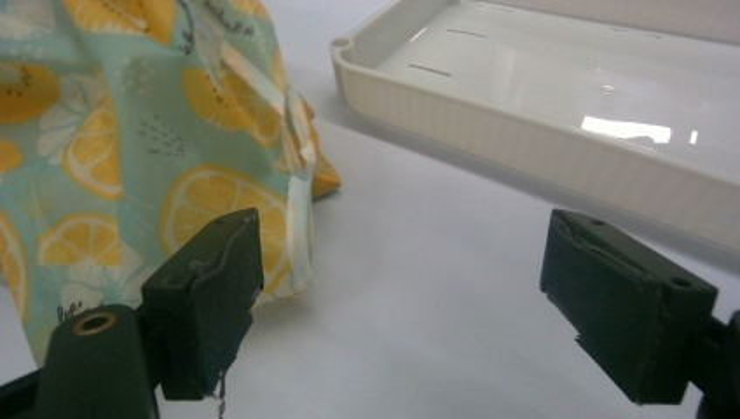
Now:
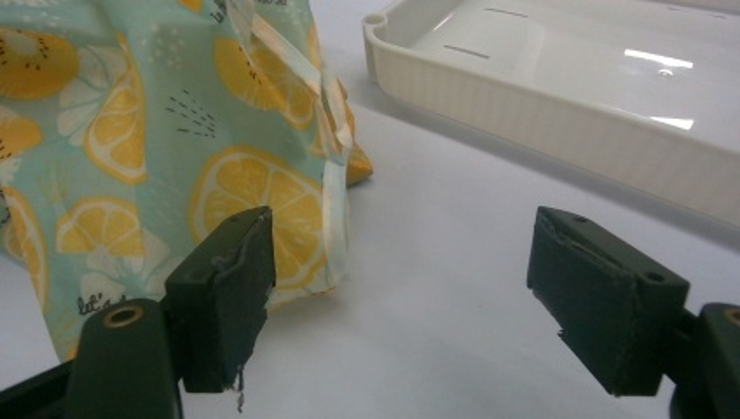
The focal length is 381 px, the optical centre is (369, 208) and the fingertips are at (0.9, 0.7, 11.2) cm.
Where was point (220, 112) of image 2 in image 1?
[189, 134]
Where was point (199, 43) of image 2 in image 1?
[168, 73]
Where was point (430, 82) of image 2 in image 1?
[395, 101]
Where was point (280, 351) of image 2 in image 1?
[250, 355]
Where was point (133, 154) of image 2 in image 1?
[112, 172]
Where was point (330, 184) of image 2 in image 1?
[294, 197]
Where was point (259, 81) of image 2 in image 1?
[226, 105]
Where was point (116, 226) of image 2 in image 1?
[100, 238]
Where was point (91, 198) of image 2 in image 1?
[75, 213]
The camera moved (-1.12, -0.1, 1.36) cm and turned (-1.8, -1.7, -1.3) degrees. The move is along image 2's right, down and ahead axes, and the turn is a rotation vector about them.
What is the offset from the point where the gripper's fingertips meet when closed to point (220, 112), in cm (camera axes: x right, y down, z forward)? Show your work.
Same point in image 1: (189, 134)
Lens distortion: small
Corrected for the turn = (189, 134) rotated by (1.8, 1.7, 1.3) degrees = (203, 119)
Disparity in x = 203 − 220 = -17 px
Pixels from centre = 203 − 369 = -166 px
Depth = (focal length × move right − pixels from centre × move ahead) ÷ disparity = (381 × (-1.12) − (-166) × 1.36) ÷ (-17) = (-426.72 − (-225.76)) ÷ (-17) = -200.96 ÷ (-17) = 11.8 cm
Right of the camera = (x − centre x) × depth ÷ focal length = (220 − 369) × 11.8 ÷ 381 = -4.6 cm
Down from the camera = (y − centre y) × depth ÷ focal length = (112 − 208) × 11.8 ÷ 381 = -3.0 cm
Offset = (right, down, depth) − fingertips = (-4.6, -3.0, 11.8) − (0.9, 0.7, 11.2) = (-5.5, -3.7, 0.6) cm
Would the fingertips close on that exact spot? no
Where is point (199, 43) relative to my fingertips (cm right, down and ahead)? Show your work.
Same point in image 1: (168, 73)
Lens distortion: small
Corrected for the turn = (168, 73) rotated by (1.8, 1.7, 1.3) degrees = (183, 57)
Disparity in x = 183 − 199 = -16 px
Pixels from centre = 183 − 369 = -186 px
Depth = (focal length × move right − pixels from centre × move ahead) ÷ disparity = (381 × (-1.12) − (-186) × 1.36) ÷ (-16) = (-426.72 − (-252.96)) ÷ (-16) = -173.76 ÷ (-16) = 10.9 cm
Right of the camera = (x − centre x) × depth ÷ focal length = (199 − 369) × 10.9 ÷ 381 = -4.9 cm
Down from the camera = (y − centre y) × depth ÷ focal length = (43 − 208) × 10.9 ÷ 381 = -4.7 cm
Offset = (right, down, depth) − fingertips = (-4.9, -4.7, 10.9) − (0.9, 0.7, 11.2) = (-5.8, -5.4, -0.3) cm
Would the fingertips close on that exact spot? no
